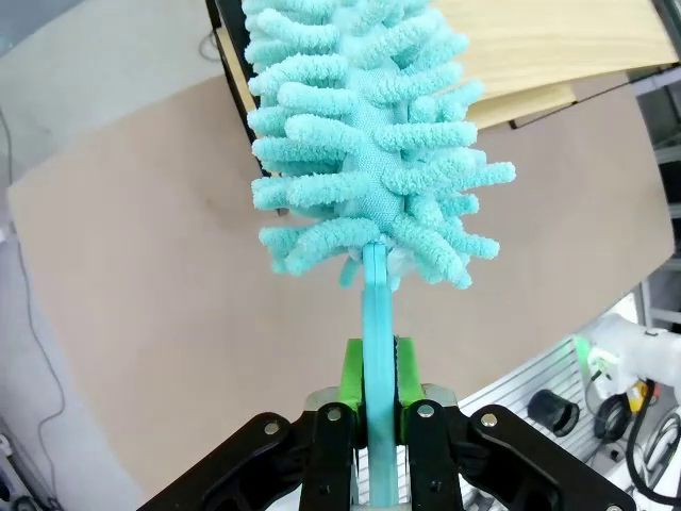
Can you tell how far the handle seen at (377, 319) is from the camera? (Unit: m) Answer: 0.118
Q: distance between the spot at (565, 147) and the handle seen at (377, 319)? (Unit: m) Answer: 0.659
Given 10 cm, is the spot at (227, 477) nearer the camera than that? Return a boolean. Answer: True
